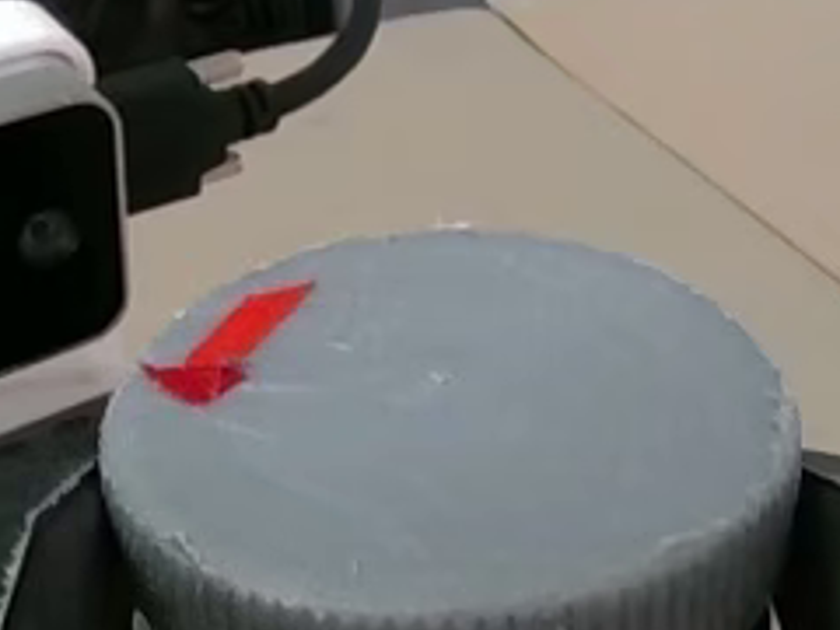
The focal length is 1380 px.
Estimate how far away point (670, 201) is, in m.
0.584
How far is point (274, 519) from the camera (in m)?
0.085
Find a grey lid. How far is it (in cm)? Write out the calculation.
Location: (488, 495)
Edge pixels: (106, 479), (796, 479)
Apparent size = 796 - 106 = 690 px
Actual size ≈ 4.4 cm
Distance = focal length · actual size / apparent size = 1380 · 4.4 / 690 = 8.8 cm
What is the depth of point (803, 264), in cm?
52.8
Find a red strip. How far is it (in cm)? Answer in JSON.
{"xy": [218, 362], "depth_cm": 10.2}
